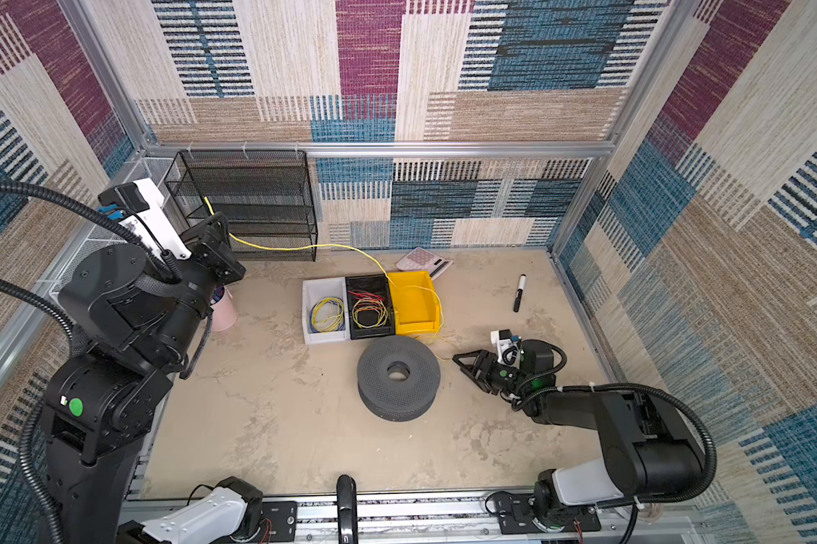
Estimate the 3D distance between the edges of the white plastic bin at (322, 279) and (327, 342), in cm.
18.9
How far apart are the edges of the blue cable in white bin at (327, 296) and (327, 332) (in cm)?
12.1
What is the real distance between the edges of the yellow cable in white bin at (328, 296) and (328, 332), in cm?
12.1
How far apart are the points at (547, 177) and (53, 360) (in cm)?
125.8
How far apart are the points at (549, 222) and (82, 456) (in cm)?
128.4
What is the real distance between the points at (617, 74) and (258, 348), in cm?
111.2
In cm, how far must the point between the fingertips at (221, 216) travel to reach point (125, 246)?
18.3
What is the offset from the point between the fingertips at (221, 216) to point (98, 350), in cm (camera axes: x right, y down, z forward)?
-6.5, 15.5, -13.5
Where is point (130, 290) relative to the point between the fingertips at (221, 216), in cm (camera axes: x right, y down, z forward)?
0.3, 9.7, -19.5
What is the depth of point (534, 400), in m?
0.70
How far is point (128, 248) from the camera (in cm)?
31.5
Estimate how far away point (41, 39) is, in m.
0.67
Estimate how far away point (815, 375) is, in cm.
55.1
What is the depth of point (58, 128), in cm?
69.7
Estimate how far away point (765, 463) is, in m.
0.62
